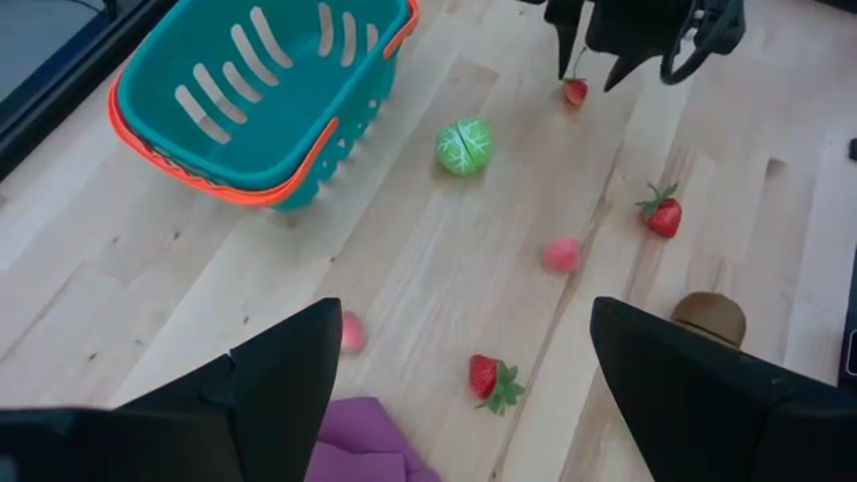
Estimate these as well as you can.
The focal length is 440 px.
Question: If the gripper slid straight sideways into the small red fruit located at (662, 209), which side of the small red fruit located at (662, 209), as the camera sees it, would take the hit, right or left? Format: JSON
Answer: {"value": "left"}

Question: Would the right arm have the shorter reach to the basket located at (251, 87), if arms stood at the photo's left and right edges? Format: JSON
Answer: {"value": "no"}

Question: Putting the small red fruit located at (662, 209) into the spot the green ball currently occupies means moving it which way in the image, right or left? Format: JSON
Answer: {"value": "left"}

